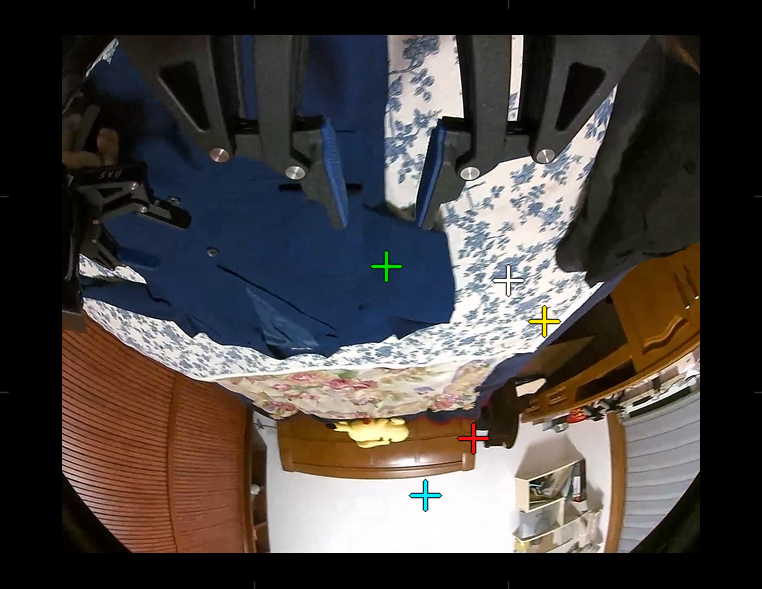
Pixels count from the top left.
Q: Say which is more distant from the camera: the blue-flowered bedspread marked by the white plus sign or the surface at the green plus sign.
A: The blue-flowered bedspread marked by the white plus sign.
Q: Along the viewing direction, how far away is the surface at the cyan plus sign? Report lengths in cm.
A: ~138.3 cm.
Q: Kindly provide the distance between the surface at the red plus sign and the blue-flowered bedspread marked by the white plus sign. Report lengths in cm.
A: ~158.4 cm.
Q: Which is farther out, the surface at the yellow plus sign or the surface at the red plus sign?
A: The surface at the red plus sign.
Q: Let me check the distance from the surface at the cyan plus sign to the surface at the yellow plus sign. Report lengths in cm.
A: ~160.5 cm.
